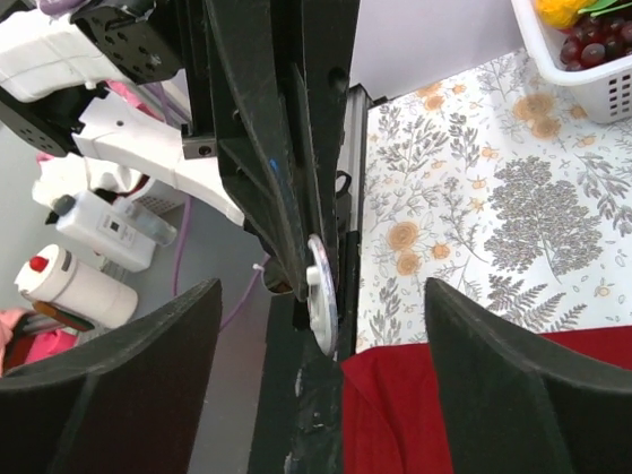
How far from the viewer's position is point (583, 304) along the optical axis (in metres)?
0.379

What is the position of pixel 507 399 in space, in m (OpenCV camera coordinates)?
(0.035, 0.030, 0.081)

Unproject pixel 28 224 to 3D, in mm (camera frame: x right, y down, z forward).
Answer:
(-1287, -56, 2001)

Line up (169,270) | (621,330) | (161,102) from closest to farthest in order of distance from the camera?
1. (621,330)
2. (161,102)
3. (169,270)

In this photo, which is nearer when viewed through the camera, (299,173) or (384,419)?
(299,173)

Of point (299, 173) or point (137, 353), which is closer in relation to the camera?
point (137, 353)

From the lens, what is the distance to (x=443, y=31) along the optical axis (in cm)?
64.6

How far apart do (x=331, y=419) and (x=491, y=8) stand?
0.578 m

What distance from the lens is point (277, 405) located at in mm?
503

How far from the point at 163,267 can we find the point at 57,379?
0.763 m

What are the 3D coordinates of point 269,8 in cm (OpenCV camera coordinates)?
(-1.6, -7.7, 14.7)

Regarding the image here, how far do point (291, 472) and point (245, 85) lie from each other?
0.413m

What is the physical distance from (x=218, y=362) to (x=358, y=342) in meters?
0.213

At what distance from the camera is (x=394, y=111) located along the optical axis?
0.664 metres

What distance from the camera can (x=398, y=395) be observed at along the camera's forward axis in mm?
424

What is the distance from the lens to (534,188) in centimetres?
46.5

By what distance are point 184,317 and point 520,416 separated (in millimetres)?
78

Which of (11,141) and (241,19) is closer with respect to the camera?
(241,19)

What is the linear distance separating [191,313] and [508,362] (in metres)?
0.078

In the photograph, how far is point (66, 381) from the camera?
65 millimetres

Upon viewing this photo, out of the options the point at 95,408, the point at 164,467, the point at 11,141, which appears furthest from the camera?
the point at 11,141

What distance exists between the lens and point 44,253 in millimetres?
693

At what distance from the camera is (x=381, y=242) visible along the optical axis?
543 mm
